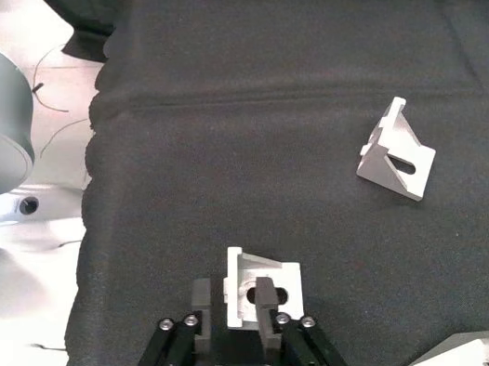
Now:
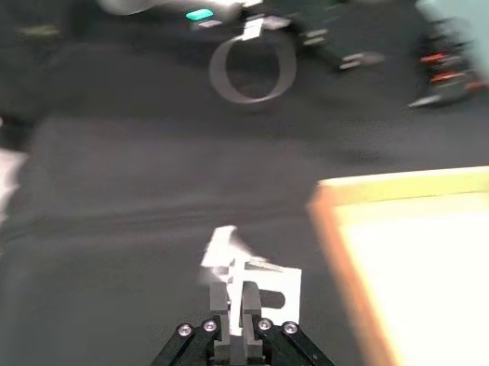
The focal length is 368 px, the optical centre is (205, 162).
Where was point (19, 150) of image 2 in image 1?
[94, 59]
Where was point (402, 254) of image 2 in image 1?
out of view
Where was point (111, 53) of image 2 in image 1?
out of view
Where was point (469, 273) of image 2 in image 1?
out of view
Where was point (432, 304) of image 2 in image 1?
out of view
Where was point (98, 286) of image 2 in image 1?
[214, 173]
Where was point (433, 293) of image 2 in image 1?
out of view
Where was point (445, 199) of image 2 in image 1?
out of view
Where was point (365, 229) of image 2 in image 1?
out of view
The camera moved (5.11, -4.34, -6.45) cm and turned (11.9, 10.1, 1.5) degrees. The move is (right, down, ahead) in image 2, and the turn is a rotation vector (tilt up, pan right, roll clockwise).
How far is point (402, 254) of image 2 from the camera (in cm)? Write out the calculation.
Same point in image 1: out of view, so can't triangulate
Depth by eye ≈ 33.0 cm
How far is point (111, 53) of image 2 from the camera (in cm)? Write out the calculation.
Same point in image 1: out of view, so can't triangulate
Depth by eye ≈ 47.1 cm
